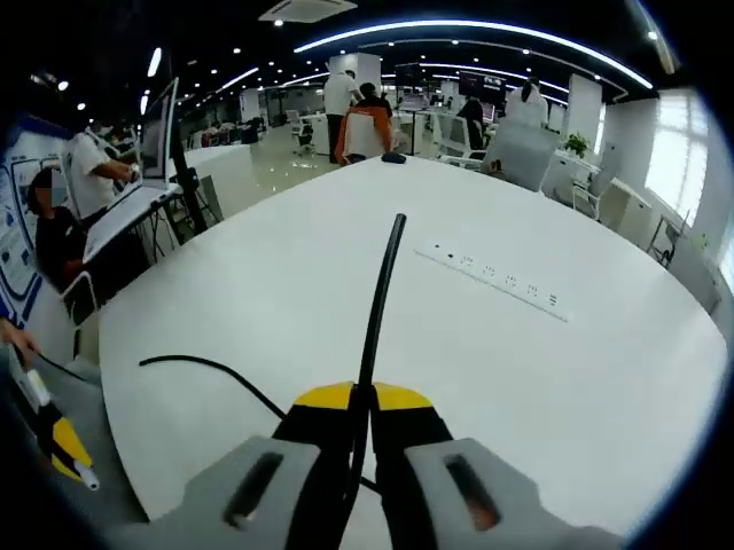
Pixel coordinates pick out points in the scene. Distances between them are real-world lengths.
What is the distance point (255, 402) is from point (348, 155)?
112.14 inches

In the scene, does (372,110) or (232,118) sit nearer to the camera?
(372,110)

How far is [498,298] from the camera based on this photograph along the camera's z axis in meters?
0.31

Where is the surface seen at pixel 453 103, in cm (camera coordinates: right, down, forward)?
(184.7, -375.2, 400.6)

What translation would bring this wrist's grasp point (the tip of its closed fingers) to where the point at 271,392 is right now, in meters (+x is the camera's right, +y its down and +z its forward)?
(-0.107, 0.061, 0.098)

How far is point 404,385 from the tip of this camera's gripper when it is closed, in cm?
12.1

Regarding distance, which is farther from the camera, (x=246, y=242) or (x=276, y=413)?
(x=246, y=242)

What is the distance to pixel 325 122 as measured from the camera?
347.4 cm

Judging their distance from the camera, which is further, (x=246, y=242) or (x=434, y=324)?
(x=246, y=242)

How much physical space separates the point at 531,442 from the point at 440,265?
288 millimetres

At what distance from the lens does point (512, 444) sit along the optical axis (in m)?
0.17

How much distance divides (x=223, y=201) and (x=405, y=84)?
14.516ft

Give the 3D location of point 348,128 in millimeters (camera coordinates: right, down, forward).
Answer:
(-230, -1717, 2421)

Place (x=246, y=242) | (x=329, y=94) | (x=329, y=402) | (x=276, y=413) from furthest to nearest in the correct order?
(x=329, y=94), (x=246, y=242), (x=276, y=413), (x=329, y=402)

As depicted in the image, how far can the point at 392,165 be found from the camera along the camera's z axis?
2.548 ft

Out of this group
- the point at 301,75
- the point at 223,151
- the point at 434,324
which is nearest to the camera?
the point at 434,324

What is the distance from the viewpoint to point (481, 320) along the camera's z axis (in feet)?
0.94

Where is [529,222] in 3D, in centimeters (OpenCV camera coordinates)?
(39.2, -13.3, 48.5)

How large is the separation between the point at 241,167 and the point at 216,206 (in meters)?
0.42

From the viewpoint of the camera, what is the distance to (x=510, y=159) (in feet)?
3.17

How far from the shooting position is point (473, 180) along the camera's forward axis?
684 millimetres

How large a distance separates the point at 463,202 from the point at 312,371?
20.30 inches

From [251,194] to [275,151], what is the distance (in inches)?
117.53

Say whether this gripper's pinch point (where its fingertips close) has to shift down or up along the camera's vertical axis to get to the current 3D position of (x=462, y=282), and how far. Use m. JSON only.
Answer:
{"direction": "up", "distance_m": 0.054}

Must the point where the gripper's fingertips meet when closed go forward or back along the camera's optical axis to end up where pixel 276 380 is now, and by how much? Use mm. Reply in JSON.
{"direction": "forward", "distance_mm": 109}

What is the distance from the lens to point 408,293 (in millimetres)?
327

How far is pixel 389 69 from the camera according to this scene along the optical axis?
3927mm
